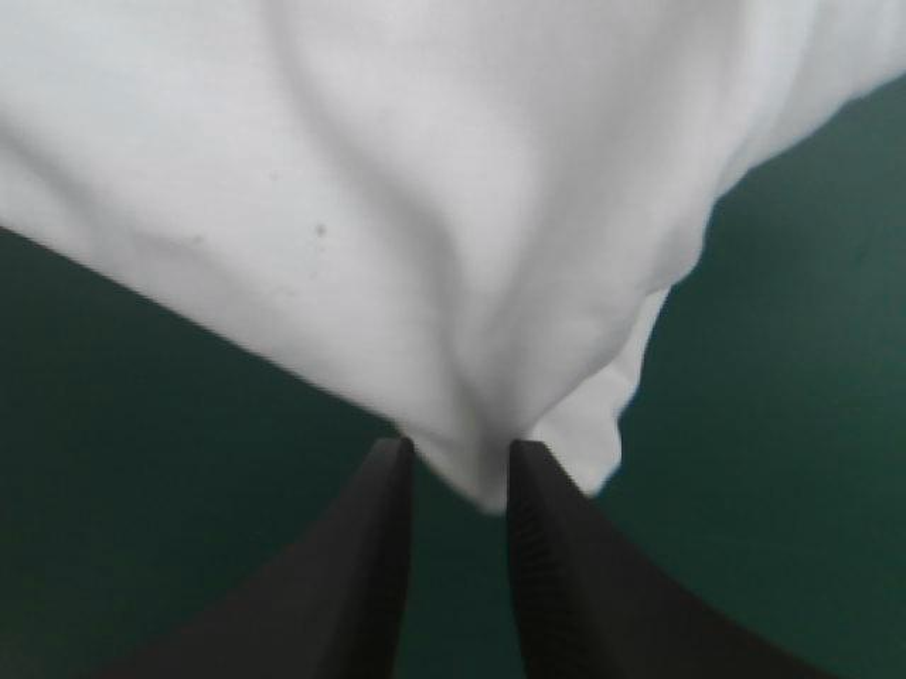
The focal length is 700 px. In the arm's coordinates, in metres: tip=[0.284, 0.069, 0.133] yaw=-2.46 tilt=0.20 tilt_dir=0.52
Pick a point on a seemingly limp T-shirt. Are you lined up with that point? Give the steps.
Seemingly limp T-shirt: pixel (426, 212)
Spot straight below the gripper: (490, 396)
Gap right in the picture ≈ -0.018 m
Gap up in the picture ≈ 0.039 m
Picture right, in the arm's axes = (cos(yaw), sin(yaw)) = (cos(-2.46), sin(-2.46)) = (-0.777, -0.630)
Picture up, in the arm's axes = (-sin(yaw), cos(yaw)) = (0.630, -0.777)
Move = gap right × picture right + gap up × picture up = -0.018 × (-0.777, -0.630) + 0.039 × (0.630, -0.777) = (0.039, -0.019) m
Goal = tip + move = (0.284, 0.069) + (0.039, -0.019) = (0.323, 0.050) m
Length of the move = √(0.039² + (-0.019)²) = 0.043 m
Lined up (within 0.02 m)? 0.043 ≥ 0.02, so no
